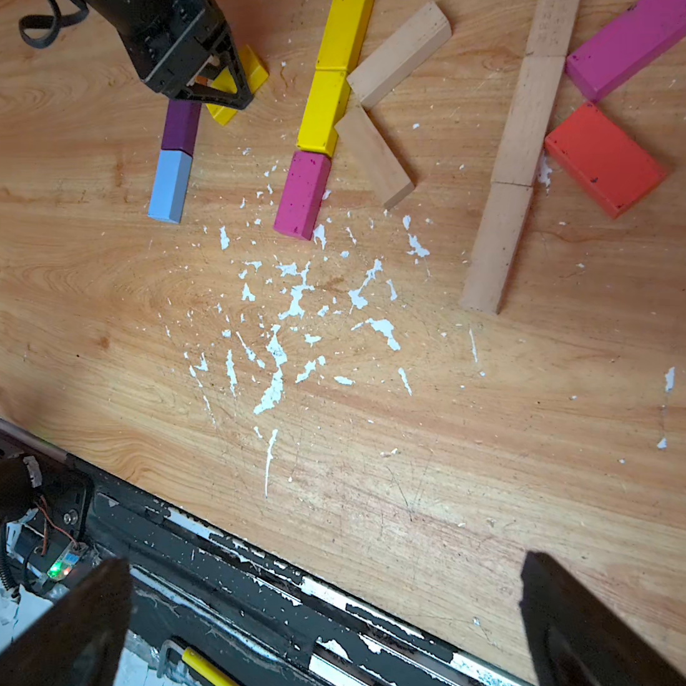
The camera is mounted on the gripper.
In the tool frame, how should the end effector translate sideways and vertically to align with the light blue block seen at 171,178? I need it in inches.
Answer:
left: 5.9, then up: 1.5
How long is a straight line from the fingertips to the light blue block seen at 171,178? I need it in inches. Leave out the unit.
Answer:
15.1
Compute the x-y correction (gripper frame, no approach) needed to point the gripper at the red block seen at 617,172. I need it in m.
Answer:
right: 0.162, then up: 0.061
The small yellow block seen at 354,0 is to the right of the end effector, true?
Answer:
Yes
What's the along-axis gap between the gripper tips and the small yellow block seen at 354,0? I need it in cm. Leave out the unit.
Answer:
33.6
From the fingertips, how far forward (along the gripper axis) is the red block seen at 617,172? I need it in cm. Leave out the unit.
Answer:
19.2
